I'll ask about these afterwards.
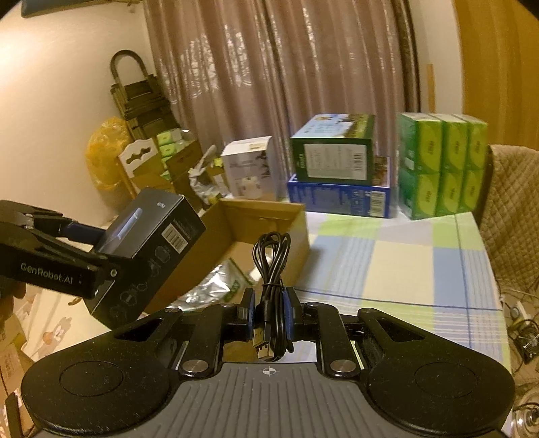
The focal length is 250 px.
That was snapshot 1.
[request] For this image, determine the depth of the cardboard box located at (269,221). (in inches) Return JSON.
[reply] {"value_in": 21.9}
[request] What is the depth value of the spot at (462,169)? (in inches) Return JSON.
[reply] {"value_in": 19.3}
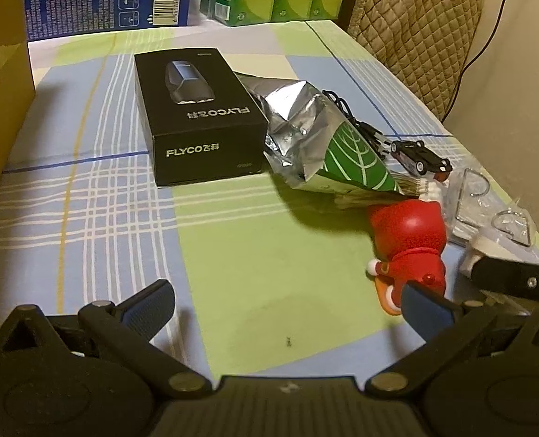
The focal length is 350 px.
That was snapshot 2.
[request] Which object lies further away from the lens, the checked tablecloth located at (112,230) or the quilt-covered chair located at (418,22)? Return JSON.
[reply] {"value": "quilt-covered chair"}
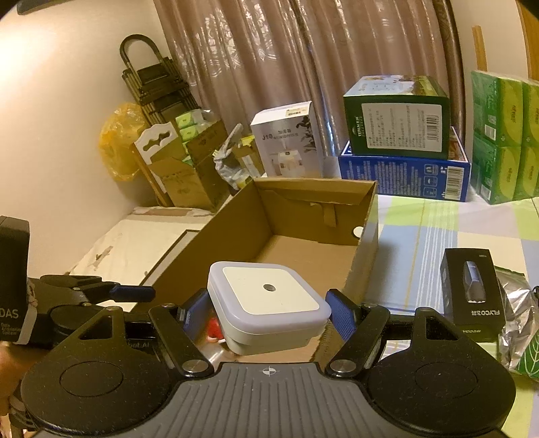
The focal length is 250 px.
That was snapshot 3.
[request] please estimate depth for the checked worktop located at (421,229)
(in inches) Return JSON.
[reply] {"value_in": 15.5}
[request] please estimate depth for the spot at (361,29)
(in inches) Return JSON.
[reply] {"value_in": 37.4}
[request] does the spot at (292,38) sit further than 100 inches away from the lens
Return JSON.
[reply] {"value": false}
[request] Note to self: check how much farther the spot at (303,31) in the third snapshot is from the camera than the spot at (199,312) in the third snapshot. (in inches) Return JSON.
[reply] {"value_in": 37.6}
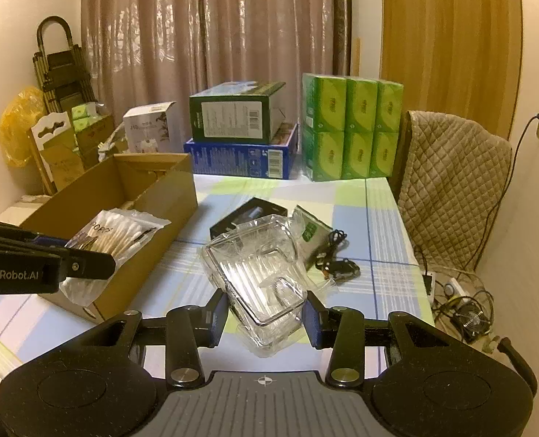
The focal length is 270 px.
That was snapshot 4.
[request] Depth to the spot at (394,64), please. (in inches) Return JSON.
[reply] {"value_in": 24.6}
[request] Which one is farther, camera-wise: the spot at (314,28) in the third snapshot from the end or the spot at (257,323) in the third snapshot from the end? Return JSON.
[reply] {"value": "spot at (314,28) in the third snapshot from the end"}
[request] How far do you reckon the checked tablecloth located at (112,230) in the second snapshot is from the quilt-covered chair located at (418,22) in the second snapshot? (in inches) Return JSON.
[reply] {"value_in": 30.0}
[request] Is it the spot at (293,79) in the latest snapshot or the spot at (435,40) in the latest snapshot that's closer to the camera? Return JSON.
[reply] {"value": "spot at (435,40) in the latest snapshot"}
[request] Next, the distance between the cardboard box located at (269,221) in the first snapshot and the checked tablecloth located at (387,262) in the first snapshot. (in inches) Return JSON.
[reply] {"value_in": 10.7}
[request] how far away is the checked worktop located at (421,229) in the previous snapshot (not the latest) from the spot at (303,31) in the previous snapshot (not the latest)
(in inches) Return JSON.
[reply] {"value_in": 51.3}
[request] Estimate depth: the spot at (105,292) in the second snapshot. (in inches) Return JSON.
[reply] {"value_in": 6.8}
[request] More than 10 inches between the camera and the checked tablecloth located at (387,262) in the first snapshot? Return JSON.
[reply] {"value": true}
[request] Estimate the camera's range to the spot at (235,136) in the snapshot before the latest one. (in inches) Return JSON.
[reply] {"value_in": 46.9}
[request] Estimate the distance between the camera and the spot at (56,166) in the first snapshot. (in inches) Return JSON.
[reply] {"value_in": 44.7}
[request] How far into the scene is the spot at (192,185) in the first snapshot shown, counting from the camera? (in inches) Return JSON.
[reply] {"value_in": 51.0}
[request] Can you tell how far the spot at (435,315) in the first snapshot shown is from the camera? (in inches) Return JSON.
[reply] {"value_in": 14.4}
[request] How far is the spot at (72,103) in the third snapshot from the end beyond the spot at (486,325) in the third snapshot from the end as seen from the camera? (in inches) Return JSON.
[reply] {"value_in": 7.9}
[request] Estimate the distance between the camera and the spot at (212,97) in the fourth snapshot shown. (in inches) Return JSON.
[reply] {"value_in": 23.6}
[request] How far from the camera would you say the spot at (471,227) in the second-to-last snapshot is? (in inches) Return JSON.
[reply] {"value_in": 13.8}
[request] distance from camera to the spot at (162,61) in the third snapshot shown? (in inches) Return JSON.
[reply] {"value_in": 58.9}
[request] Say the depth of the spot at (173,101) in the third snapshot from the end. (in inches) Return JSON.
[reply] {"value_in": 8.7}
